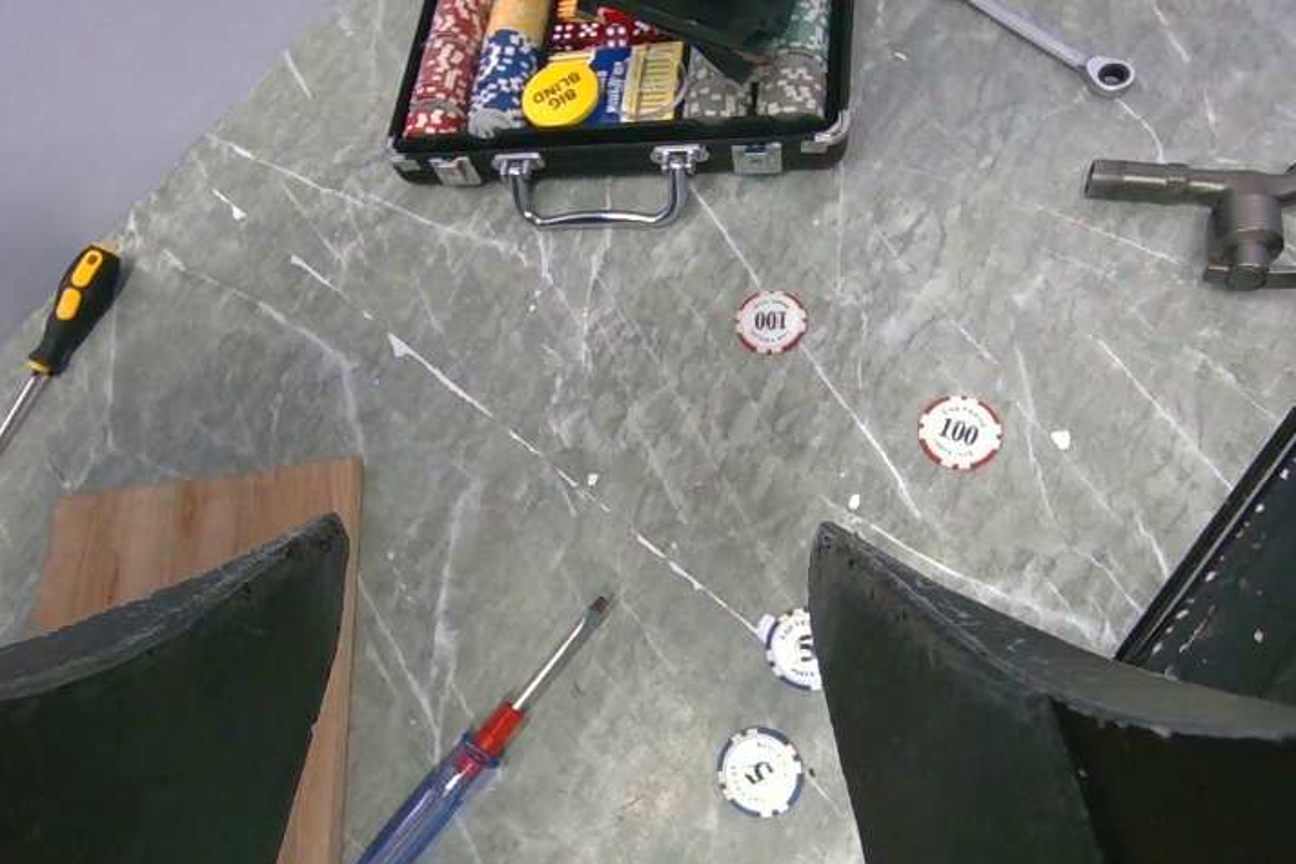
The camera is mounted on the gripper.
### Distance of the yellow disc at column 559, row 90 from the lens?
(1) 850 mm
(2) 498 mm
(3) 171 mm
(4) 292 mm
2

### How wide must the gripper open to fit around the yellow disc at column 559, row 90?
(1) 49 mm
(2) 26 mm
1

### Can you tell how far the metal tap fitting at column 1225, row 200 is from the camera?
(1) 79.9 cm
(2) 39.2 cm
2

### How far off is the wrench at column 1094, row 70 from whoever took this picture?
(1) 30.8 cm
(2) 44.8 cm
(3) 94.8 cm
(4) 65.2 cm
2

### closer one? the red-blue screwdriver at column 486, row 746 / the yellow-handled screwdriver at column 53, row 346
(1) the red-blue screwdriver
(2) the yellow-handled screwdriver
1

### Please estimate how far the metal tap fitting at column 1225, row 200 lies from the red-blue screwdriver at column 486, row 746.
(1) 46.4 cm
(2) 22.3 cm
1

